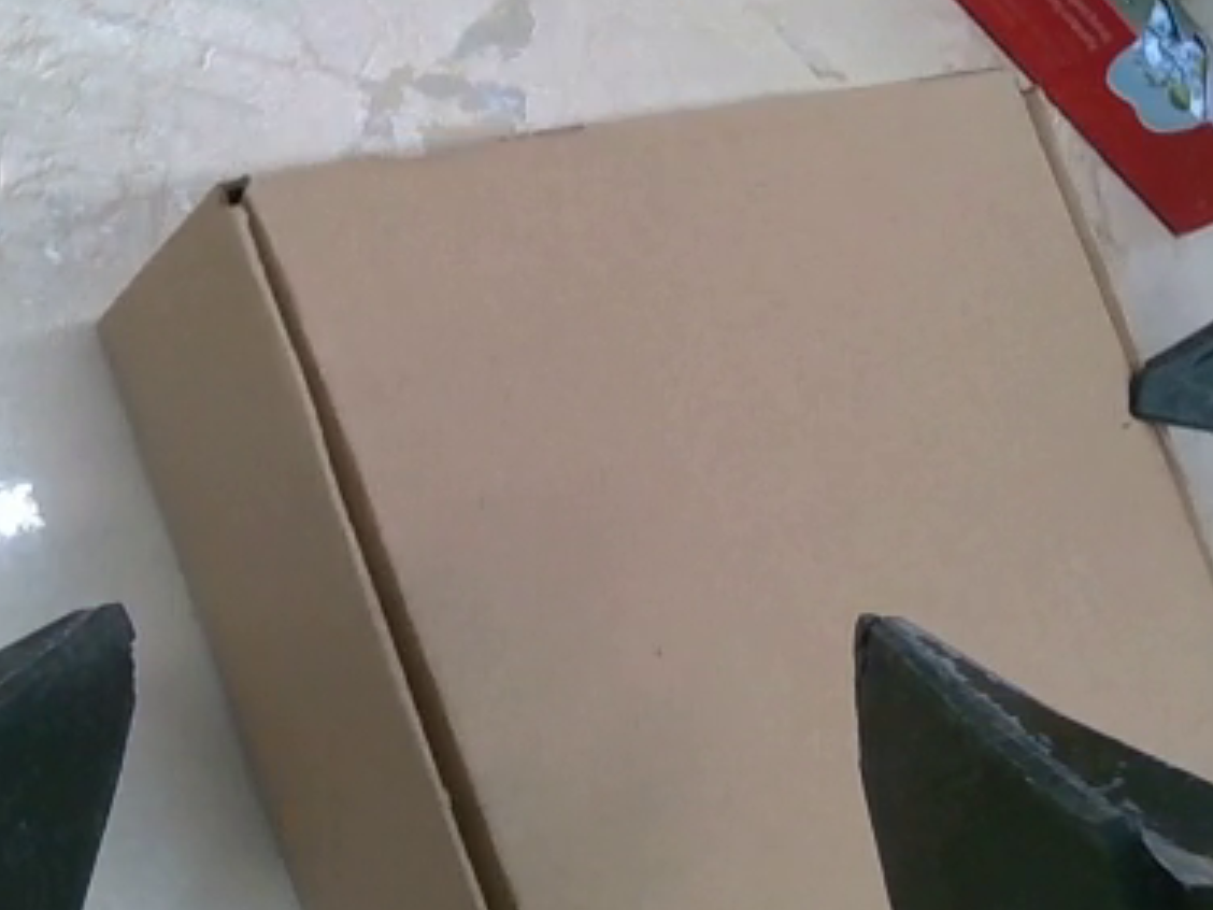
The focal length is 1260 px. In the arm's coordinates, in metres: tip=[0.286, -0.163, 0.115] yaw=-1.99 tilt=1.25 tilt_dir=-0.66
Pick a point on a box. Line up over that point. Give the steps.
Box: at (546, 443)
Spot straight below the gripper: (171, 717)
Gap right in the picture ≈ 0.038 m
Gap up in the picture ≈ 0.043 m
Picture right, in the arm's axes = (cos(yaw), sin(yaw)) = (cos(-1.99), sin(-1.99)) = (-0.407, -0.913)
Picture up, in the arm's axes = (-sin(yaw), cos(yaw)) = (0.913, -0.407)
Move = gap right · picture right + gap up · picture up = 0.038 · (-0.407, -0.913) + 0.043 · (0.913, -0.407) = (0.024, -0.052) m
Target = tip + move = (0.286, -0.163) + (0.024, -0.052) = (0.310, -0.215) m
Distance to move = √(0.024² + (-0.052)²) = 0.057 m
Lined up to begin with (within 0.02 m)? 0.057 ≥ 0.02, so no
